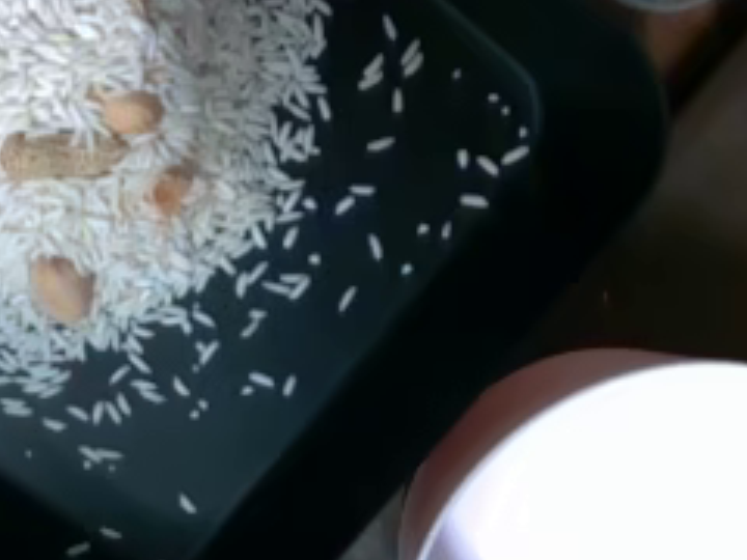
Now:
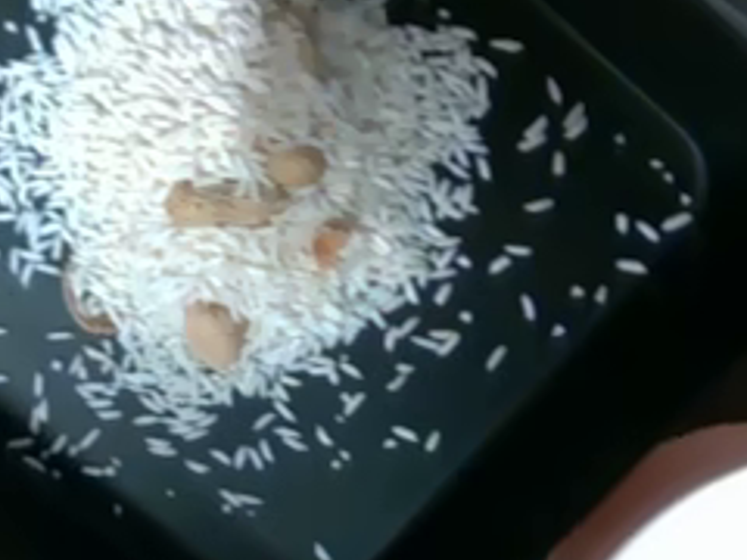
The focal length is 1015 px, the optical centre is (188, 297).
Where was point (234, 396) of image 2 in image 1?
[87, 351]
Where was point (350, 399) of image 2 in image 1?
[204, 348]
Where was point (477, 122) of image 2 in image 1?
[315, 62]
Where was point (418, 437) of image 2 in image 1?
[275, 382]
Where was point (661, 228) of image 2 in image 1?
[500, 162]
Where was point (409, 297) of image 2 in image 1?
[257, 241]
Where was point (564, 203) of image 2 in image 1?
[405, 141]
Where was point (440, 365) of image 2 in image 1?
[292, 309]
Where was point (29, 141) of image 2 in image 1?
out of view
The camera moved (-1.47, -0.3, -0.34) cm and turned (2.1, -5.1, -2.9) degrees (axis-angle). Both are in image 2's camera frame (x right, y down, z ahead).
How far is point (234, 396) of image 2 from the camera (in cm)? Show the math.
In image 1: (87, 351)
Lens distortion: small
Without the rotation = (87, 351) rotated by (-2.1, 5.1, 2.9) degrees = (174, 385)
Shift in x = 174 - 234 = -60 px
Pixels from centre = 174 - 188 = -14 px
Depth = (focal length × move right - pixels from centre × move ahead) / shift = (1015 × (-1.47) - (-14) × (-0.34)) / (-60) = (-1492.05 - 4.76) / (-60) = -1496.81 / (-60) = 24.9 cm
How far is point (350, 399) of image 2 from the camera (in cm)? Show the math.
In image 1: (204, 348)
Lens distortion: small
Without the rotation = (204, 348) rotated by (-2.1, 5.1, 2.9) degrees = (291, 389)
Shift in x = 291 - 350 = -59 px
Pixels from centre = 291 - 188 = 103 px
Depth = (focal length × move right - pixels from centre × move ahead) / shift = (1015 × (-1.47) - 103 × (-0.34)) / (-59) = (-1492.05 - (-35.02)) / (-59) = -1457.03 / (-59) = 24.7 cm
